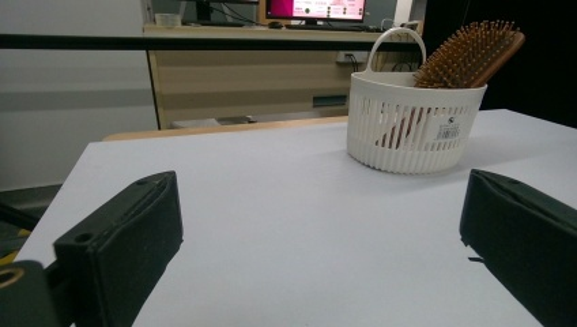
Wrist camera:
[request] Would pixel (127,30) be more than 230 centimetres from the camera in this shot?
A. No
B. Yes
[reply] A
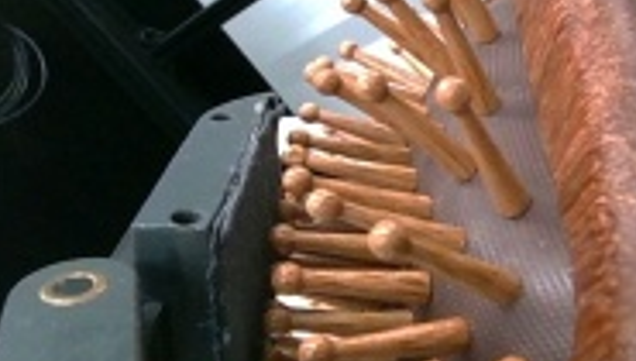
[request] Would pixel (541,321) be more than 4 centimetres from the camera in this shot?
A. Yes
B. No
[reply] A
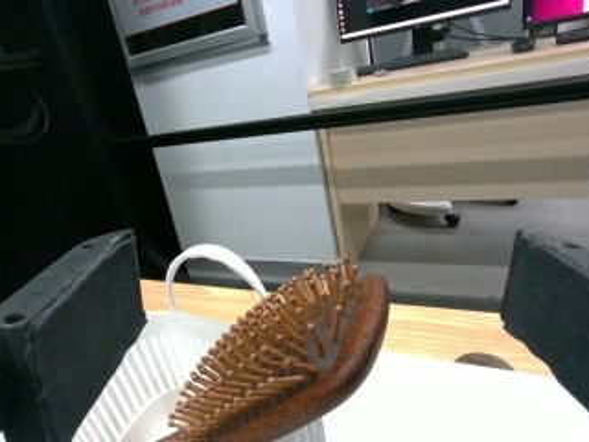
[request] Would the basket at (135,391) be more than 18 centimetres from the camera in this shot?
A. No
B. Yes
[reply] B
